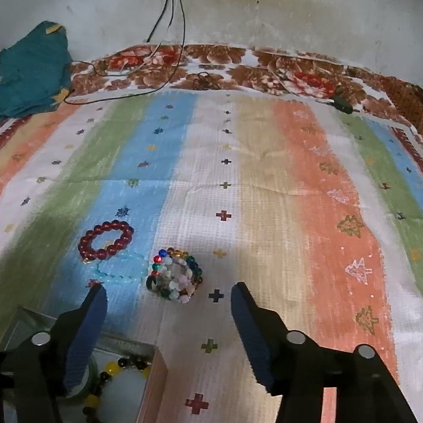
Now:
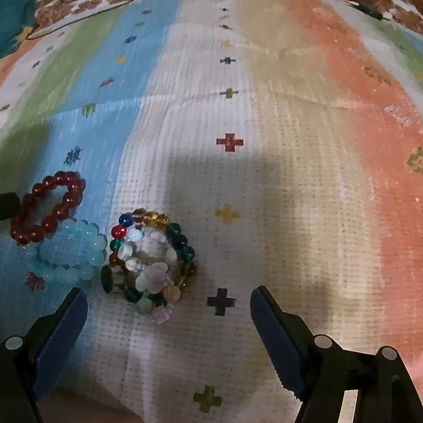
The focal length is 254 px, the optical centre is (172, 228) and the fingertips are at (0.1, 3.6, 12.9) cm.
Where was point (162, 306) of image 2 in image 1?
[185, 295]
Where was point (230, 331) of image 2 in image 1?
[222, 309]
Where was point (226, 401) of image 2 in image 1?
[220, 345]
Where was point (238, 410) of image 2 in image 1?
[227, 350]
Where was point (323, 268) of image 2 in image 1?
[273, 282]
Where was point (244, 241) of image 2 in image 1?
[229, 267]
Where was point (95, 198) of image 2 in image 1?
[141, 239]
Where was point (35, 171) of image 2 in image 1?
[93, 216]
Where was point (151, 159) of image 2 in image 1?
[178, 221]
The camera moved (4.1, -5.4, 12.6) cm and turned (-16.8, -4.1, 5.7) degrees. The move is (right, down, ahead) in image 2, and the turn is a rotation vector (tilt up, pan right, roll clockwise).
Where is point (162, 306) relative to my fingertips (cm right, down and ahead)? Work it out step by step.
Match in image 1: (185, 295)
Lens distortion: small
Without the rotation = (185, 295) rotated by (16.8, 4.1, -5.7) degrees = (205, 217)
Parallax in y = 217 - 306 = -89 px
Pixels from centre = 217 - 228 = -11 px
Depth = (focal length × move down - pixels from centre × move ahead) / parallax = (254 × (-5.4) - (-11) × 12.6) / (-89) = (-1371.6 - (-138.6)) / (-89) = -1233 / (-89) = 13.9 cm
Right of the camera ≈ -0.6 cm
Down from the camera ≈ 4.4 cm
From the fingertips = (right, down, depth) - fingertips = (-0.6, 4.4, 13.9) - (0.1, 3.6, 12.9) = (-0.7, 0.8, 1.0) cm
Between the fingers? maybe
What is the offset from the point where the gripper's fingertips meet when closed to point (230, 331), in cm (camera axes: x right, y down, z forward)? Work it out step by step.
Match in image 1: (222, 309)
Lens distortion: large, but it has little effect on this depth
Without the rotation = (222, 309) rotated by (16.8, 4.1, -5.7) degrees = (243, 227)
Parallax in y = 227 - 331 = -104 px
Pixels from centre = 227 - 228 = -1 px
Depth = (focal length × move down - pixels from centre × move ahead) / parallax = (254 × (-5.4) - (-1) × 12.6) / (-104) = (-1371.6 - (-12.6)) / (-104) = -1359 / (-104) = 13.1 cm
Right of the camera ≈ 3.3 cm
Down from the camera ≈ 5.8 cm
From the fingertips = (right, down, depth) - fingertips = (3.3, 5.8, 13.1) - (0.1, 3.6, 12.9) = (3.2, 2.2, 0.2) cm
Between the fingers? no
